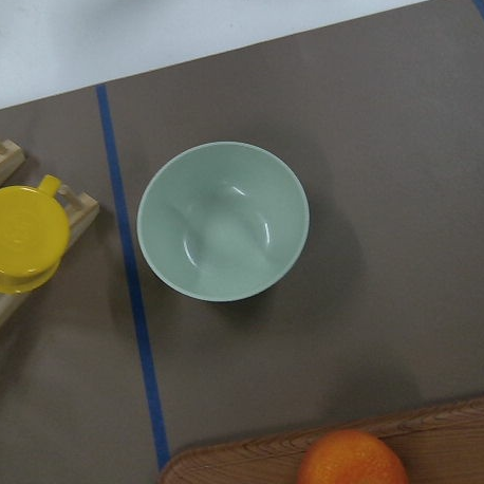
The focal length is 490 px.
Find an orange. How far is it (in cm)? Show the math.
Location: (347, 457)
Edges: (304, 457), (397, 457)
Size in the image = 397 - 304 = 93 px
True size ≈ 5.8 cm
Depth = focal length * true size / size in the image = 490 * 5.8 / 93 = 30.6 cm
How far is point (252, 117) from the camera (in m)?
0.434
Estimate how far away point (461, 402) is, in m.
0.344
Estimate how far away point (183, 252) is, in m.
0.385
